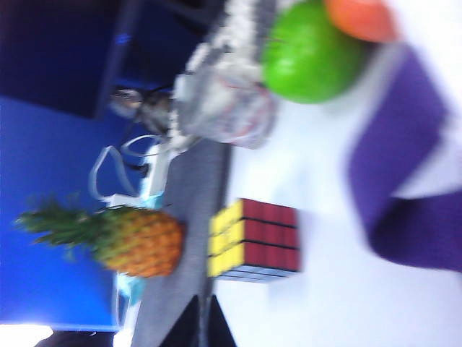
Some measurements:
fingertips to the cube at pixel (253, 239) under 31cm? Yes or no? -> yes
